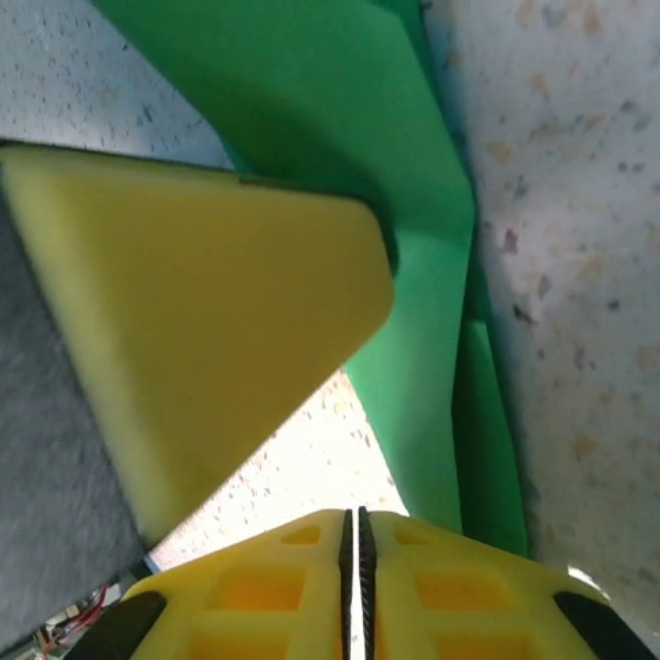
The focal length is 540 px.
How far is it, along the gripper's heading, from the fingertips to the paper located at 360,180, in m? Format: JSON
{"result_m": 0.016}
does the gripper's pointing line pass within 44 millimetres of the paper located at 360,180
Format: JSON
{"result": false}
